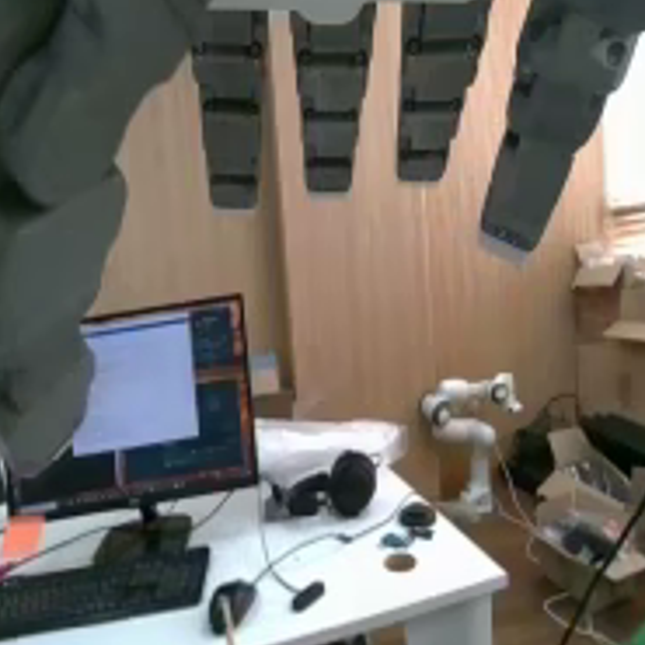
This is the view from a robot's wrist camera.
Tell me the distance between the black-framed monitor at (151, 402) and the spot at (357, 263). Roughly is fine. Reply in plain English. Straight-line distance, the black-framed monitor at (151, 402) to the spot at (357, 263): 1.8 meters.
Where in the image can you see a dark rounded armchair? There isn't a dark rounded armchair in this view.
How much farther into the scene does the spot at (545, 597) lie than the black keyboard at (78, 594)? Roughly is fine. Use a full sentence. The distance from the camera to the spot at (545, 597) exceeds that to the black keyboard at (78, 594) by 1.2 meters.
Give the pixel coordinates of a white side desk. (343, 604)
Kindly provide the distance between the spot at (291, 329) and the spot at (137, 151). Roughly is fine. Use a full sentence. The straight-line distance between the spot at (291, 329) and the spot at (137, 151) is 1.1 meters.
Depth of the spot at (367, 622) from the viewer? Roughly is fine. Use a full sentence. The camera sees the spot at (367, 622) at a depth of 0.7 meters.
